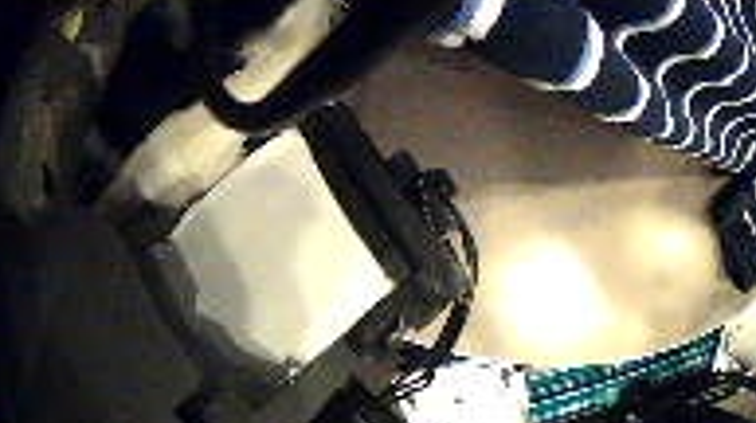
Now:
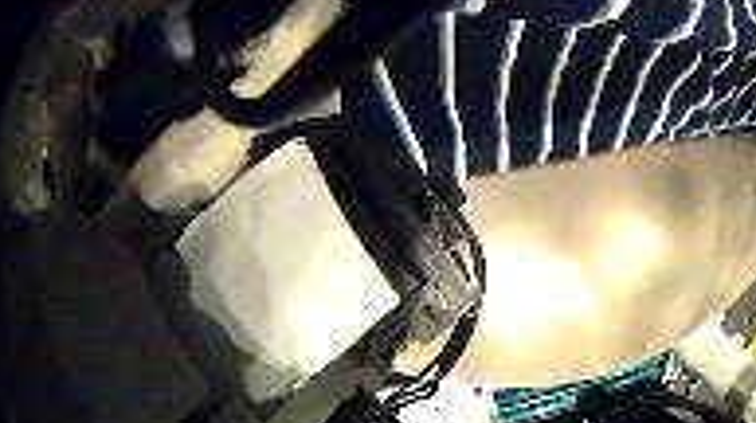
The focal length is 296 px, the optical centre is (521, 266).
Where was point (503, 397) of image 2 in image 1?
[535, 394]
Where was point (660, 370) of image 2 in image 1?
[709, 356]
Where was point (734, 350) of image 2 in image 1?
out of view
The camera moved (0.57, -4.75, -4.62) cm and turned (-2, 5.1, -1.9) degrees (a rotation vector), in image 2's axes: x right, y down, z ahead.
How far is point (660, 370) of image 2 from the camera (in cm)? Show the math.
Match in image 1: (709, 356)
Lens distortion: too large to triangulate
Depth by eye ≈ 49.9 cm
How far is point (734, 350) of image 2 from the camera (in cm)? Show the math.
Match in image 1: out of view, so can't triangulate
Depth by eye ≈ 42.1 cm
